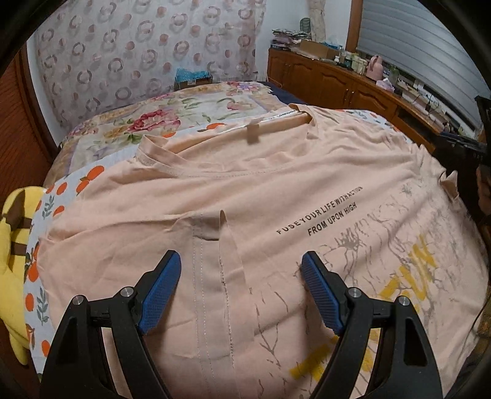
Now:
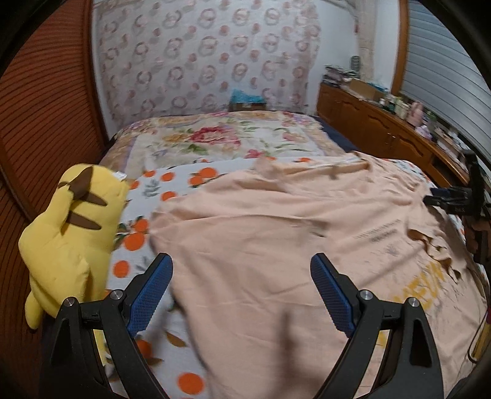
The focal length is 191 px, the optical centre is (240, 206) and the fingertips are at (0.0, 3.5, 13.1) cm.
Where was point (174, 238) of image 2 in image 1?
[46, 267]
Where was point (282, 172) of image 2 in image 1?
[168, 150]
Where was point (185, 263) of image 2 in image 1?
[57, 295]
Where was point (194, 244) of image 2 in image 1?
[61, 272]
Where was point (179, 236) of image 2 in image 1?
[49, 264]
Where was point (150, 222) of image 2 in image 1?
[38, 249]
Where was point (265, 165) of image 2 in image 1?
[146, 148]
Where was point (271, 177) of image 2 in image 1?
[151, 162]
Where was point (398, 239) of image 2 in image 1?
[362, 218]
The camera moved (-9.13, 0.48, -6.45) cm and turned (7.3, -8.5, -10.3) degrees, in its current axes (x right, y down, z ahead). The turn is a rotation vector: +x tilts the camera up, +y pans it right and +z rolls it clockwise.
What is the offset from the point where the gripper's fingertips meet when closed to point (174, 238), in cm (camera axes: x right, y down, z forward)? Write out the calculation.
Match in image 1: (46, 267)
Lens distortion: too large to triangulate
Estimated depth ≈ 17.3 cm
Right of the camera ≈ -6.4 cm
Down from the camera ≈ 3.0 cm
Offset = (right, down, depth) − fingertips = (-6.4, 3.0, 17.3) − (0.0, 3.5, 13.1) = (-6.4, -0.5, 4.2) cm
Between the fingers? no
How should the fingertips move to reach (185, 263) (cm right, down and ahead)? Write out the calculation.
Match in image 1: (57, 295)
Lens distortion: too large to triangulate
Estimated depth ≈ 15.9 cm
Right of the camera ≈ -4.9 cm
Down from the camera ≈ 5.1 cm
Offset = (right, down, depth) − fingertips = (-4.9, 5.1, 15.9) − (0.0, 3.5, 13.1) = (-4.9, 1.6, 2.8) cm
Between the fingers? no
